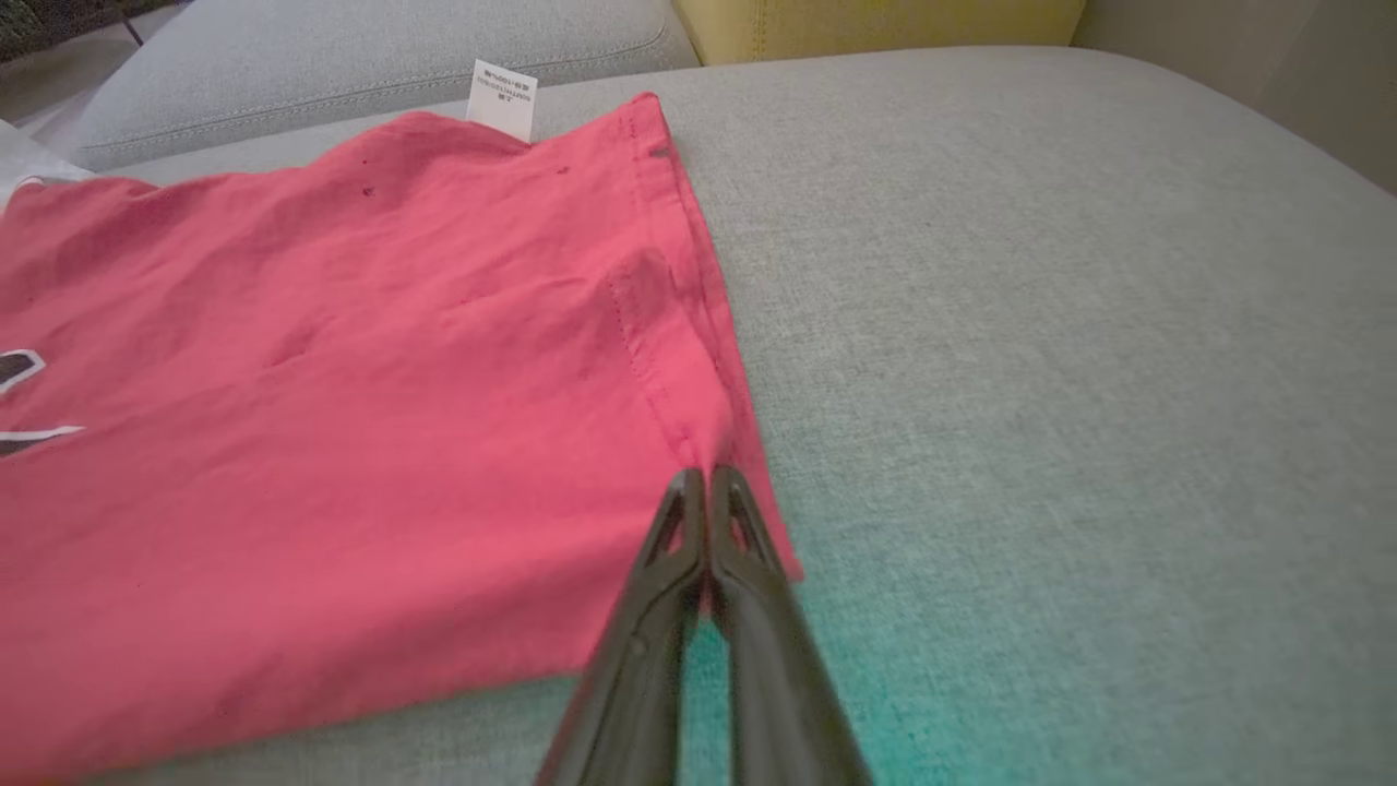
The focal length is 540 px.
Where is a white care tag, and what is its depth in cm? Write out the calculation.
Location: (501, 99)
Edges: (494, 128), (513, 71)
Size in the image = sqrt((513 - 494)**2 + (128 - 71)**2) = 60 px
True size ~ 2.6 cm
Depth = focal length * true size / size in the image = 540 * 2.6 / 60 = 23.4 cm
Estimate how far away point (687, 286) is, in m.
0.159
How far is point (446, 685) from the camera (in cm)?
10.5
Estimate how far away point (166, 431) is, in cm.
13.3
